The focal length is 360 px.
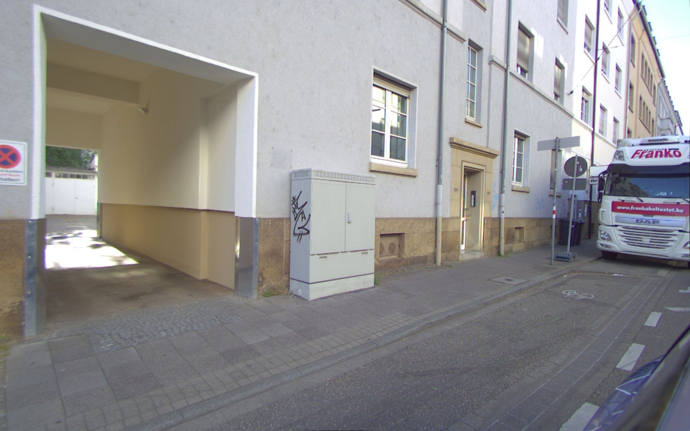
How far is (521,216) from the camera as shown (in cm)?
1191

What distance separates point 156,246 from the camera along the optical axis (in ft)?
26.9

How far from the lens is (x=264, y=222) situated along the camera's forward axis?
17.0 feet

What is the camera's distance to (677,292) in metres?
6.68

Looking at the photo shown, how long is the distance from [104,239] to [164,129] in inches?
258

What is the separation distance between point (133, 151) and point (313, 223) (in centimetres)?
674

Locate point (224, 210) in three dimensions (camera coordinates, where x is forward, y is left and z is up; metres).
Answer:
(5.95, 1.94, 0.02)

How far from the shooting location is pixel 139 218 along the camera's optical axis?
30.1 ft

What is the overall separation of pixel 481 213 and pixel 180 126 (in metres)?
7.87

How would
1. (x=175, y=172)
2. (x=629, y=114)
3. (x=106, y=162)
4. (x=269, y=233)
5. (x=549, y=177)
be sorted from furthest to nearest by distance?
(x=629, y=114), (x=549, y=177), (x=106, y=162), (x=175, y=172), (x=269, y=233)

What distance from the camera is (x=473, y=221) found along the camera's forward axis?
10188 mm

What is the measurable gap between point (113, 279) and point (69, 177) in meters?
29.6

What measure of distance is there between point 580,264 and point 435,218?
4.34 m

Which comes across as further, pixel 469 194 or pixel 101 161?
pixel 101 161

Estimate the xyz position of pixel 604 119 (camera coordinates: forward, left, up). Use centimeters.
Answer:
(2029, -1502, 504)

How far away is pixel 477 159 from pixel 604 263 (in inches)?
187

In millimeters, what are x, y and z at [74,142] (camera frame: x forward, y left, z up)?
(11948, 8890, 2228)

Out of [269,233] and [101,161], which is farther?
[101,161]

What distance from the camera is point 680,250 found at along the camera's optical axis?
9.58 m

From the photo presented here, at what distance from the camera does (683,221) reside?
955 cm

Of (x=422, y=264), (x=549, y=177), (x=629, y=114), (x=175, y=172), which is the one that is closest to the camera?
(x=175, y=172)

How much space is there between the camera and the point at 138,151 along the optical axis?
900 centimetres

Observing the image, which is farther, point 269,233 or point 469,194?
point 469,194
